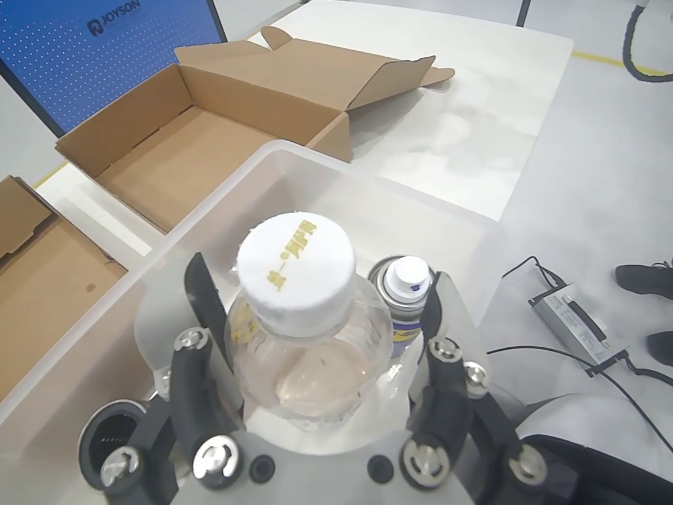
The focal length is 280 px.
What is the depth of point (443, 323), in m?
0.100
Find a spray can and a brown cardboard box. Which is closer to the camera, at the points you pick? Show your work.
Spray can: at (401, 279), depth ≈ 14.1 cm
Brown cardboard box: at (163, 145), depth ≈ 42.1 cm
Depths: 14.1 < 42.1
Answer: spray can
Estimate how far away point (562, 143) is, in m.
1.319
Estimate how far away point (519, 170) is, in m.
0.318
